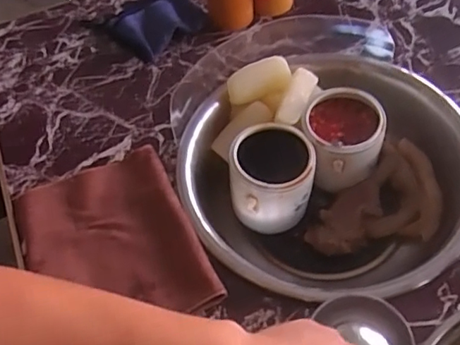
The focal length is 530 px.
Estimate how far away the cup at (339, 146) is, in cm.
84.5
